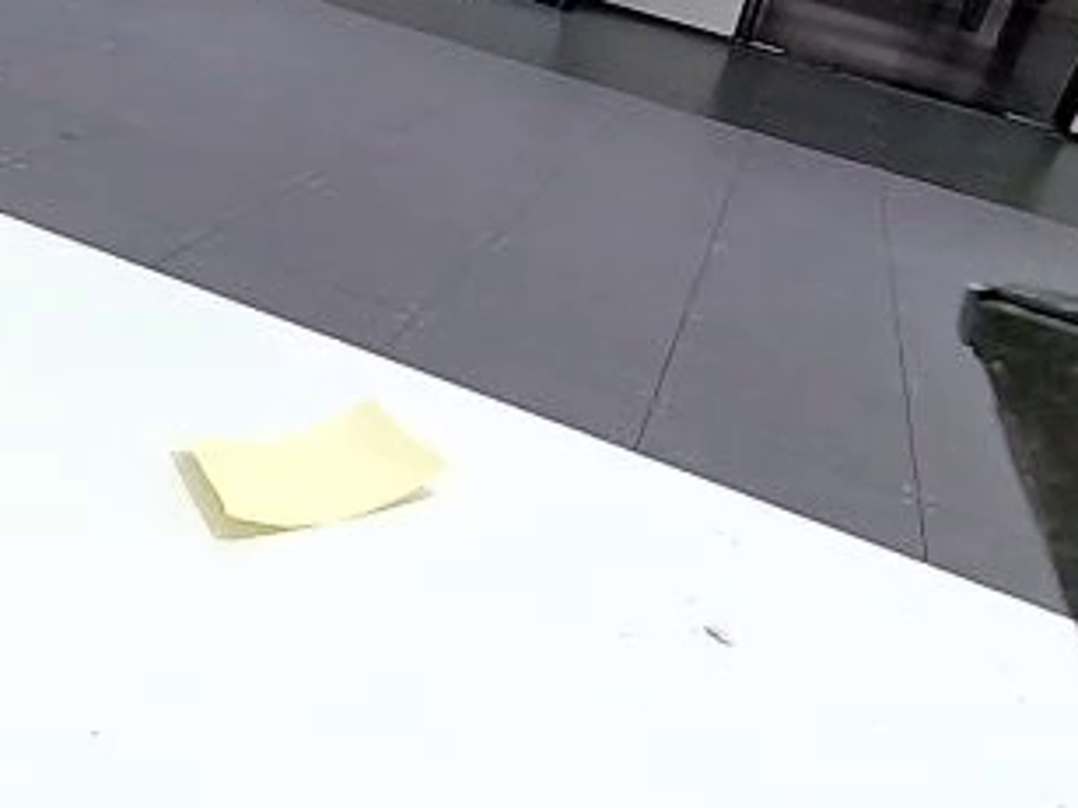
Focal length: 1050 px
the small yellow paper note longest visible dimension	9.2 cm
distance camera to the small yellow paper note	39.8 cm
